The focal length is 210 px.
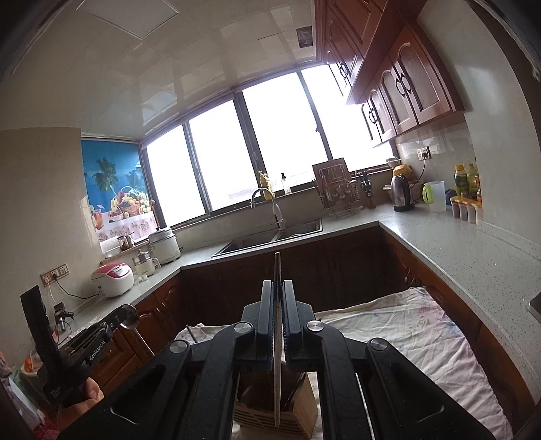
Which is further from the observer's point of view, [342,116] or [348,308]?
[342,116]

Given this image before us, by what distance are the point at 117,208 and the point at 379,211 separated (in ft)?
7.58

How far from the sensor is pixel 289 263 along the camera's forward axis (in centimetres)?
129.0

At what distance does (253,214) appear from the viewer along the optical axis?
186.2 cm

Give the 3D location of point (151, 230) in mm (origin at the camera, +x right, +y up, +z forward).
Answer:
(-1406, 22, 2083)

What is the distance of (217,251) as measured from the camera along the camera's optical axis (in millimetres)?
1608

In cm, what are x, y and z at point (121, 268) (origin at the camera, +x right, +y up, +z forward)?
(-106.7, -25.4, 114.3)

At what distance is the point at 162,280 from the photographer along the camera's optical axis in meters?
1.25

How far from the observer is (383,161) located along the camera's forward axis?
166.6 centimetres

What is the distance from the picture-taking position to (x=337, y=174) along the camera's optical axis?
1485 millimetres

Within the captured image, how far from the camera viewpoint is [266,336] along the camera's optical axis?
0.07 meters

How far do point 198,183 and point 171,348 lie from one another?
222.4 cm

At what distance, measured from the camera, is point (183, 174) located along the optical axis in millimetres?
2098

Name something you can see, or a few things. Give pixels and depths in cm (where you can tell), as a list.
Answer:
- spoon (129, 316): 22.0 cm
- chopstick (277, 338)

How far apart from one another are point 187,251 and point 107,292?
1.08 meters

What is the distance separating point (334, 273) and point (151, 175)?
2281 millimetres

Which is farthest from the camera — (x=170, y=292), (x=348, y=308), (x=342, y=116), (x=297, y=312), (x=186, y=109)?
(x=186, y=109)

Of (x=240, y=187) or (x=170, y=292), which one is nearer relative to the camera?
(x=170, y=292)
